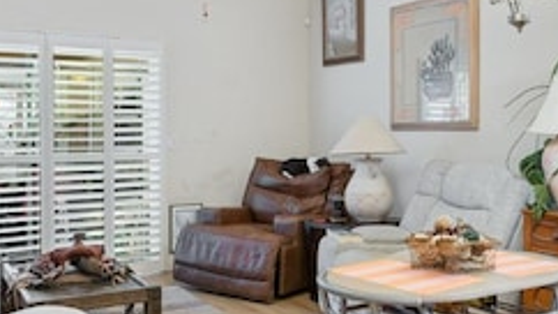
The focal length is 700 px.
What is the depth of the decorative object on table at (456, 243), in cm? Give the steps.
Edge pixels: (407, 240), (495, 247)
Real size ≈ 29.9 cm
Apparent size = √((495 - 407)² + (247 - 240)²) = 88 px
Distance from the camera = focal length × real size / apparent size = 700 × 29.9 / 88 = 237.8 cm
